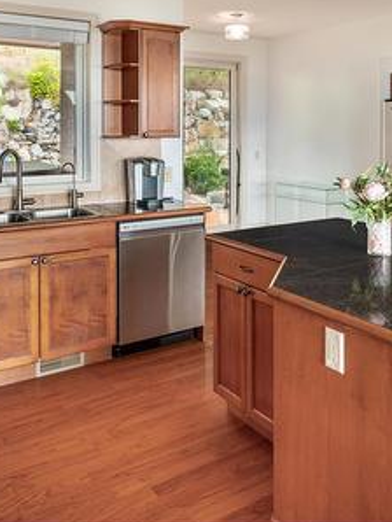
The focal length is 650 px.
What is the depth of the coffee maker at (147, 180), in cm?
429.3
